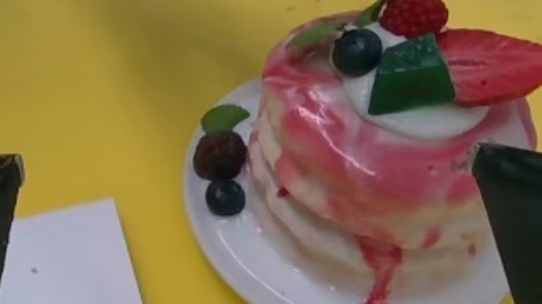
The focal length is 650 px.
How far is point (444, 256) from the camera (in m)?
0.195
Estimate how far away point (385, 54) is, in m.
0.181
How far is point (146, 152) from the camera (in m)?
0.258
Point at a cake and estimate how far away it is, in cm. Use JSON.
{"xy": [382, 96], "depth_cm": 17.8}
